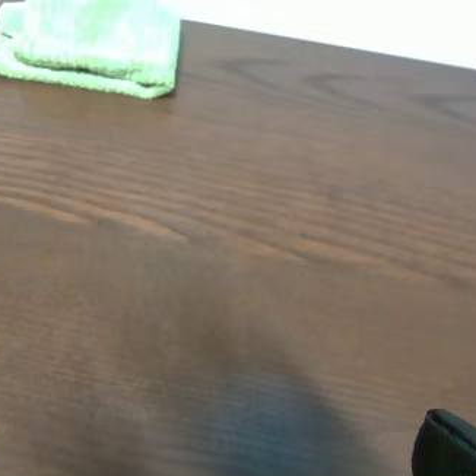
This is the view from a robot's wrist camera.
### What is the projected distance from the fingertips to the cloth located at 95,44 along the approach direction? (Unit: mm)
Approximately 375 millimeters.

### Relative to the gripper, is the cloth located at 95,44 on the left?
Yes.

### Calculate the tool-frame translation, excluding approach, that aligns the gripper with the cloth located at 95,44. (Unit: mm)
85 millimeters to the left; 62 millimeters up.

